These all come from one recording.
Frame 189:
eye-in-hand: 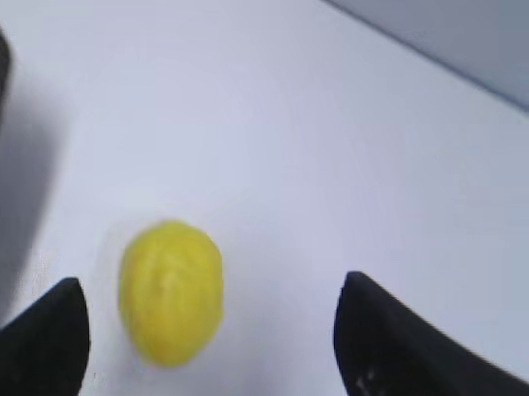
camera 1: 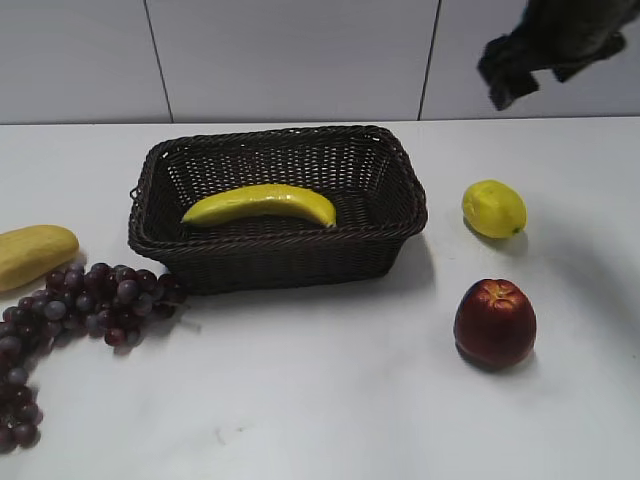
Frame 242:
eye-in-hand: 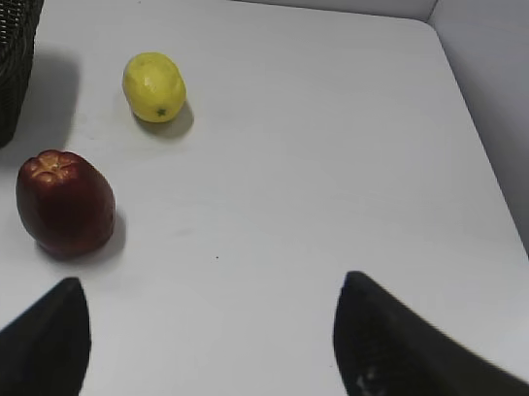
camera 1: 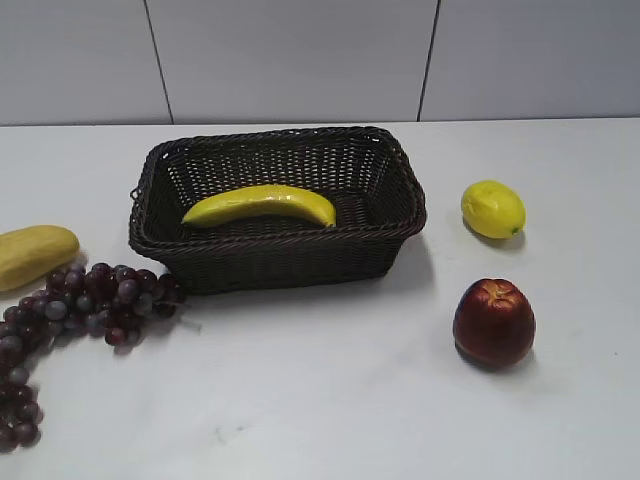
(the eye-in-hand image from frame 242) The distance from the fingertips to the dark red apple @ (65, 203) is 9.7 inches.
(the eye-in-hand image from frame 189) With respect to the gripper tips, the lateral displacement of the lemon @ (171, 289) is 0.8 inches left.
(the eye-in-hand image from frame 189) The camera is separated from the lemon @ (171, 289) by 9.4 inches.
